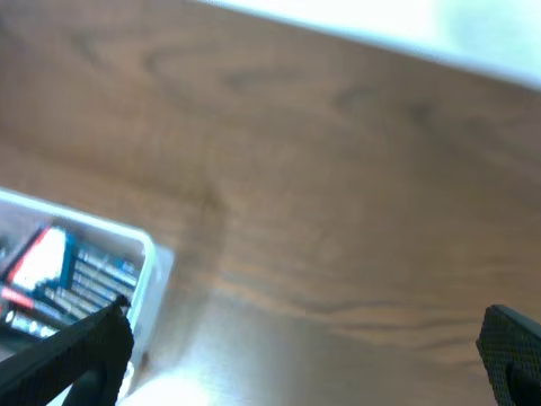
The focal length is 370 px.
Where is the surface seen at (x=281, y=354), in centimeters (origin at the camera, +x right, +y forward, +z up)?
(1.2, 38.9, -16.1)

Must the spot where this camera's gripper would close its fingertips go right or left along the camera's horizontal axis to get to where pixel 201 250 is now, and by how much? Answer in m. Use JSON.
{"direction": "left", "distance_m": 0.084}

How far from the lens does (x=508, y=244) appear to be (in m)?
0.40

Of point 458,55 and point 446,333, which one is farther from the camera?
point 458,55

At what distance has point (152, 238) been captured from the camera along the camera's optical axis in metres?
0.42

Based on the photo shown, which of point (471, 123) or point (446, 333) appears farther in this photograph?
point (471, 123)

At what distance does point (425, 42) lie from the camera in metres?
0.43

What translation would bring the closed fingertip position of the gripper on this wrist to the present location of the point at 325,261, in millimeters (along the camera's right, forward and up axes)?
(54, 310, -30)

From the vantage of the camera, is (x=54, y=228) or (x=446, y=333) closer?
(x=446, y=333)

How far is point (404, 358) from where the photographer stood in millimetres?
379

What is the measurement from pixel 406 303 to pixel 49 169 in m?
0.43

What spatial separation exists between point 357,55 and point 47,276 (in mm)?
435

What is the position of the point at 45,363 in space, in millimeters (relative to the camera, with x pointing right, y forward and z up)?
(-42, 71, -30)

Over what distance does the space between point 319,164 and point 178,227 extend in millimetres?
177

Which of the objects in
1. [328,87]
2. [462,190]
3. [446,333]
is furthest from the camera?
[328,87]

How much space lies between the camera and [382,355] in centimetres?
38.1

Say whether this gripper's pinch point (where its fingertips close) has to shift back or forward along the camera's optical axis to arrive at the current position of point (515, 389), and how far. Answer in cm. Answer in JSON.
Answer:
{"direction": "back", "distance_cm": 1.9}

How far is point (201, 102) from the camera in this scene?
0.45 meters

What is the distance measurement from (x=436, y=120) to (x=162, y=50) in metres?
0.35

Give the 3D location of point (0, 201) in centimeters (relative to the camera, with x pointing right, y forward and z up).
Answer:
(-30.4, 43.9, 0.2)

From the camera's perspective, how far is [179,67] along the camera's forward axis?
462mm

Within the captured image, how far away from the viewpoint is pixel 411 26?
1.366 ft

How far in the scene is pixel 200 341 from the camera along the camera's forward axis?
39.7 centimetres

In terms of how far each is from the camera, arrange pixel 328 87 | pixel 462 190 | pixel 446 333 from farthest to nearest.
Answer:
pixel 328 87
pixel 462 190
pixel 446 333

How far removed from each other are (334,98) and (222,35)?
0.538ft

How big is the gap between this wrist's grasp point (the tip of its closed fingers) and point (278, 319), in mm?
315

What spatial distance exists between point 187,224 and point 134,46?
0.24 meters
